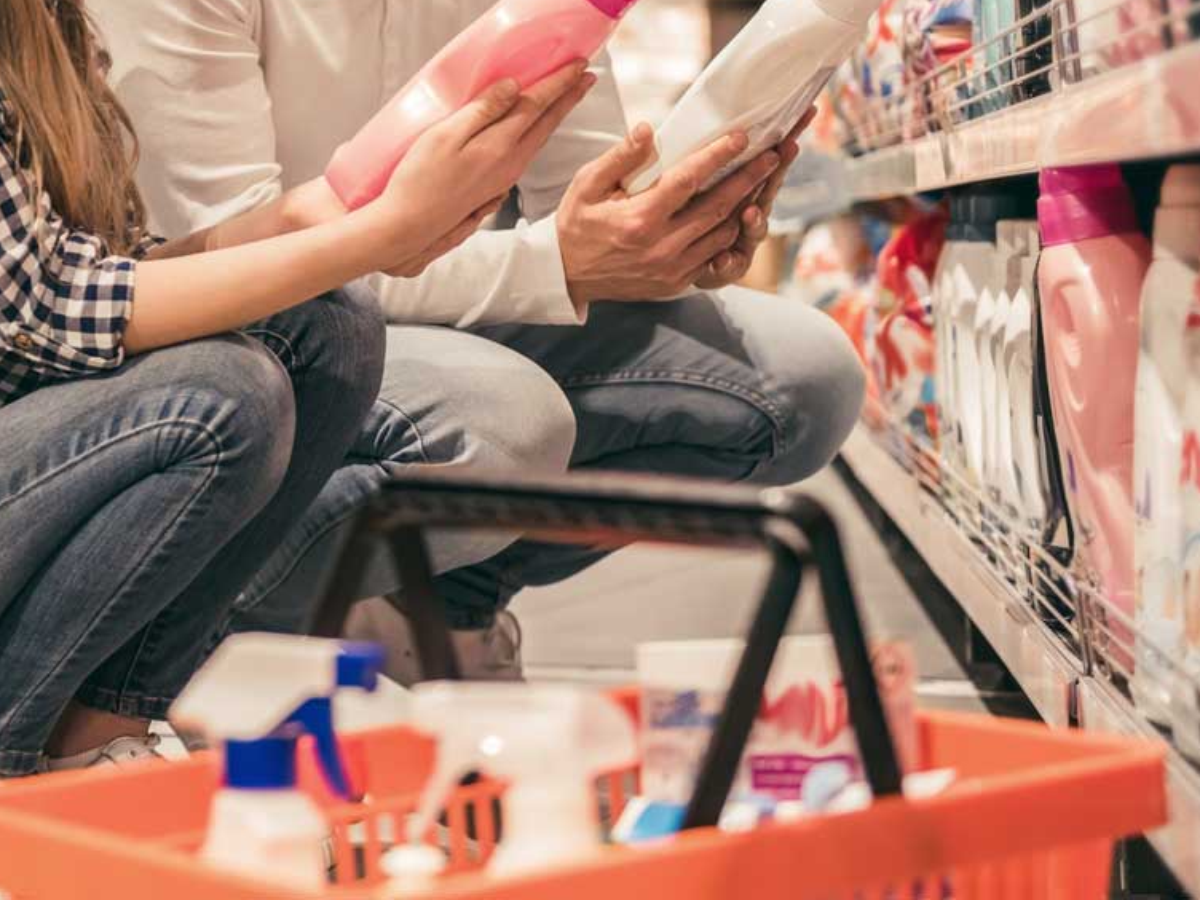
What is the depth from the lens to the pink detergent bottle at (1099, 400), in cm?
146.8
